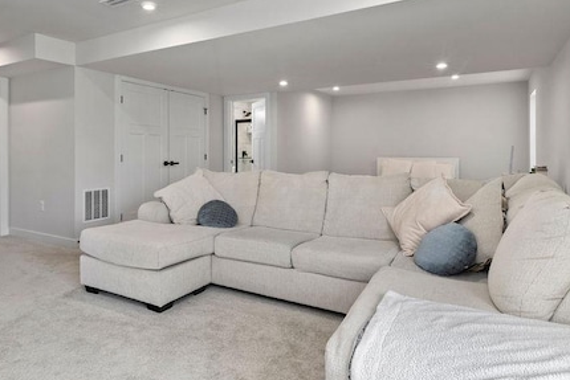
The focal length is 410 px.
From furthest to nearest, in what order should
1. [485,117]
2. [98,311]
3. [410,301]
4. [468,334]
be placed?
[485,117] > [98,311] > [410,301] > [468,334]

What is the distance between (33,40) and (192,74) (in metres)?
1.76

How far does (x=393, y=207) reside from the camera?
315 cm

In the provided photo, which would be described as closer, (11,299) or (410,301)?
(410,301)

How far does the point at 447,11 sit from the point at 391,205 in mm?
1420

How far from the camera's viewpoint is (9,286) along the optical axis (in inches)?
122

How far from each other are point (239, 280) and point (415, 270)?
1.27 meters

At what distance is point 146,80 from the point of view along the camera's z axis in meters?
5.03

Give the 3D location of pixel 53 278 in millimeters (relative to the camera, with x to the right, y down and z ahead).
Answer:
(-1984, 760, 3330)

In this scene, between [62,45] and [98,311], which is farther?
[62,45]

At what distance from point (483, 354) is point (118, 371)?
1.60m

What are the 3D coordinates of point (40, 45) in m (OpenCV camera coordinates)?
(-2.55, -1.50, 3.82)

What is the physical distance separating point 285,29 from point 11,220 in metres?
4.29

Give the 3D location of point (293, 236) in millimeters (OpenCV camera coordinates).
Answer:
(49, 349, 3214)

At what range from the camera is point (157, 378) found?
195 cm

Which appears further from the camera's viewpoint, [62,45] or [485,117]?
[485,117]

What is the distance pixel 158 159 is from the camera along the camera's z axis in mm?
5410

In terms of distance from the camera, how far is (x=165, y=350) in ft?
7.29

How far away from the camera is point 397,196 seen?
3205 millimetres

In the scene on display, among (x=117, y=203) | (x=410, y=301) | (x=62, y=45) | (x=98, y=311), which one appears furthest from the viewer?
(x=117, y=203)

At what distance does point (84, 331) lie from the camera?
7.84 ft

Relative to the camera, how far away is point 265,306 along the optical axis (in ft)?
9.61

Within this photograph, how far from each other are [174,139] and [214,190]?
226cm
